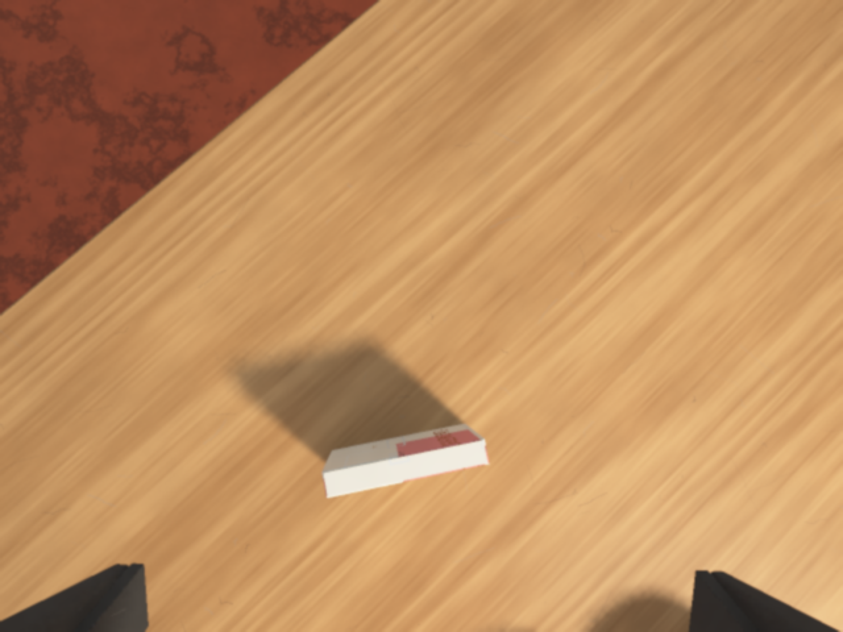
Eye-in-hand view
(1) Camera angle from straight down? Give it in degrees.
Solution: 6 degrees
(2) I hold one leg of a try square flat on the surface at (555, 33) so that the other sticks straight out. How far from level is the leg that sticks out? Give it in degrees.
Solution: 90 degrees
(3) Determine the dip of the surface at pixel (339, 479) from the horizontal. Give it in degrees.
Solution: 0 degrees
